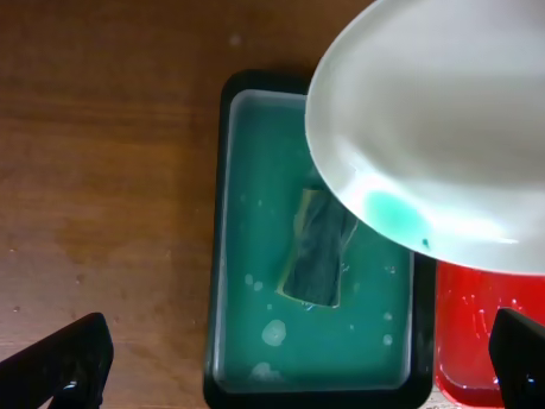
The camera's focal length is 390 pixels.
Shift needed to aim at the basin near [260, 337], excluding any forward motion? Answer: Left: 3.7cm and down: 17.8cm.
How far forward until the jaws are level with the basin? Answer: Around 16.9cm.
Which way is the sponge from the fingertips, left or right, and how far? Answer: Right: 1.4cm.
